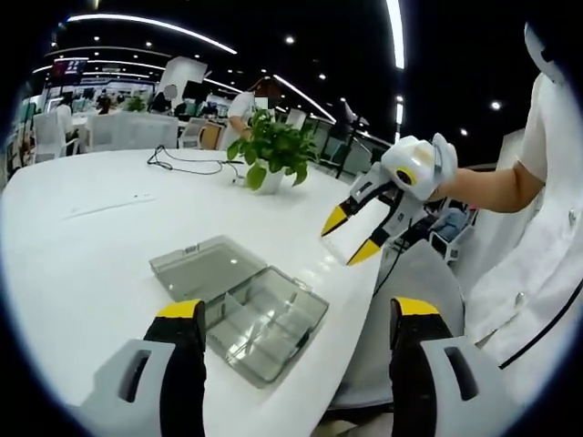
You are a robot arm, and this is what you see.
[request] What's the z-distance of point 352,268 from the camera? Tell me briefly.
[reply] Point 352,268 sits 0.481 m from the camera.
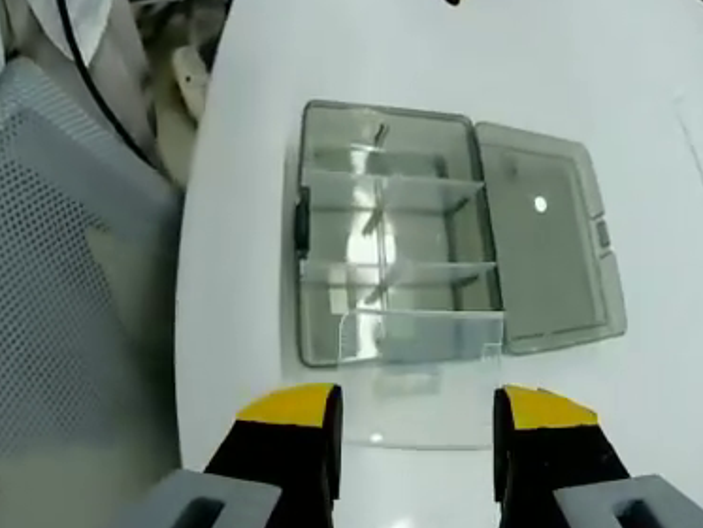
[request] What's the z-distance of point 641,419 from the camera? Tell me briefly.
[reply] Point 641,419 sits 0.261 m from the camera.
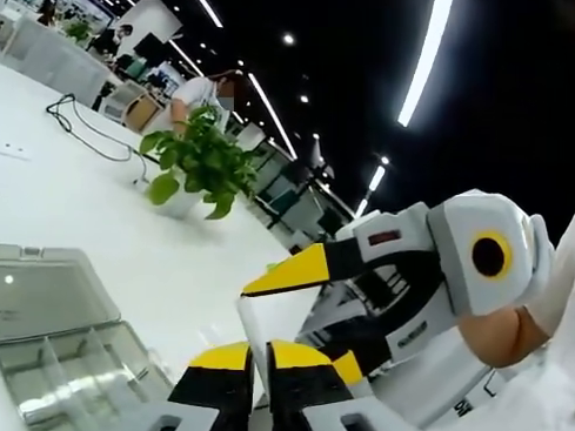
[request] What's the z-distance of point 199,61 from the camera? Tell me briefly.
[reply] Point 199,61 sits 4.834 m from the camera.
